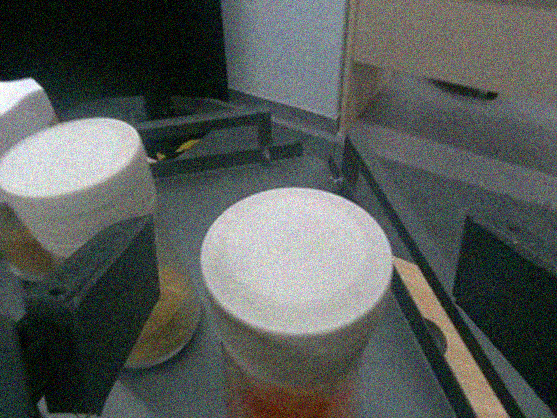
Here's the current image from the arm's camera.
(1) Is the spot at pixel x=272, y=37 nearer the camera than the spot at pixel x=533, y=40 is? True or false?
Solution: False
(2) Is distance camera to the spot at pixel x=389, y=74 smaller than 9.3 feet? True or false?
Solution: True
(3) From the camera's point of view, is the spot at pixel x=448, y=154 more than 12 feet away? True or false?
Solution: False
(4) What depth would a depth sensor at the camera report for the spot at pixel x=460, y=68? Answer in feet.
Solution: 4.4 feet
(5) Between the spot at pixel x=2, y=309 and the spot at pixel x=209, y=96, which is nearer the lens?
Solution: The spot at pixel x=2, y=309
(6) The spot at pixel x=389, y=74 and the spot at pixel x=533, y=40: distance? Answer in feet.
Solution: 3.1 feet
